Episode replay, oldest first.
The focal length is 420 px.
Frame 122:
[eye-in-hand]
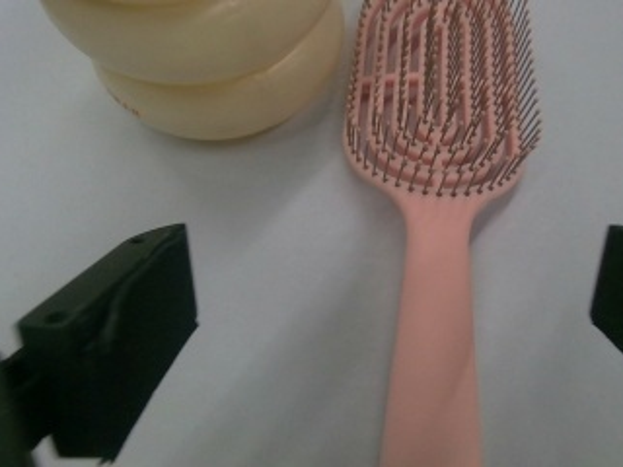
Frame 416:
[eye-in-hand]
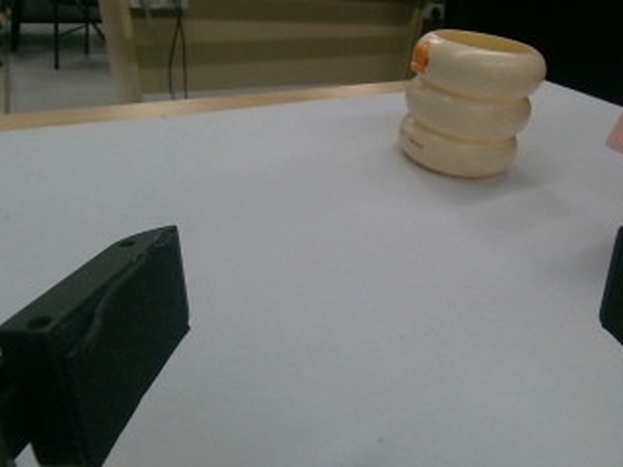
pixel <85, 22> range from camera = 289.3 centimetres
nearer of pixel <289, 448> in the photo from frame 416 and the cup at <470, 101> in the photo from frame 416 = pixel <289, 448> in the photo from frame 416
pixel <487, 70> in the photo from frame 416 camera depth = 28.8 centimetres
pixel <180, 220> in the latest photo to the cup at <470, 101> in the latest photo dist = 22.2 centimetres
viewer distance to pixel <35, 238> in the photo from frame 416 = 24.7 centimetres
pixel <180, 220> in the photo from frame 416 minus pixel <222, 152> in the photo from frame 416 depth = -8.2 centimetres
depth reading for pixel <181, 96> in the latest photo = 153.1 centimetres
